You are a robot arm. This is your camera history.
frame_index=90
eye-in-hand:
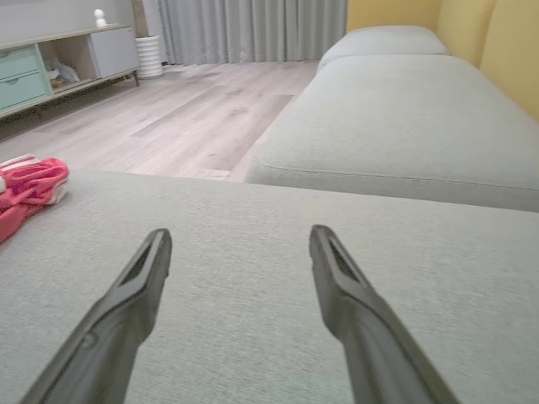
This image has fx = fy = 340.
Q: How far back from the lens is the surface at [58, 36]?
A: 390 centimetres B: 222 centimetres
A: B
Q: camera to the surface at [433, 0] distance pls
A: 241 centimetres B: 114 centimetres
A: A
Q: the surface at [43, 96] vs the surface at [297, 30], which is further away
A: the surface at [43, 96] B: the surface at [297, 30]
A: B
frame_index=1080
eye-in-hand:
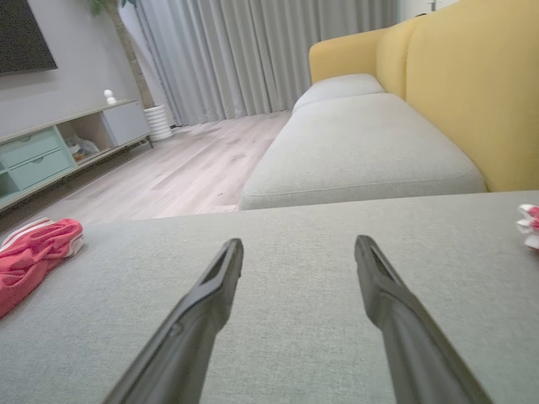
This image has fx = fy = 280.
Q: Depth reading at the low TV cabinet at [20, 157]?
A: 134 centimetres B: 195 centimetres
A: B
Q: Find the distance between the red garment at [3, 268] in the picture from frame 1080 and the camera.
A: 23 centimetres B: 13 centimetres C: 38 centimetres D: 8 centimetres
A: C
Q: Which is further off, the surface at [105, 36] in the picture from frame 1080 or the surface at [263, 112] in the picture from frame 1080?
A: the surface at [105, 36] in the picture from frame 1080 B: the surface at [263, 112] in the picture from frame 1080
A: B
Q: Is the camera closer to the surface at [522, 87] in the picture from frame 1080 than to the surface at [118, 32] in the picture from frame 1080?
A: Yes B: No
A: A
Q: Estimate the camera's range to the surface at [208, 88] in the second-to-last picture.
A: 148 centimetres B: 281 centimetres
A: B
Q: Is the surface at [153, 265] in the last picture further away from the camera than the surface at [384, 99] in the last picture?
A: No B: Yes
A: A
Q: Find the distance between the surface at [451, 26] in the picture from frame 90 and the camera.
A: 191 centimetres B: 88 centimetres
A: A
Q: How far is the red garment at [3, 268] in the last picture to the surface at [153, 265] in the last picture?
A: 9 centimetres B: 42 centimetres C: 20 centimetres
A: C
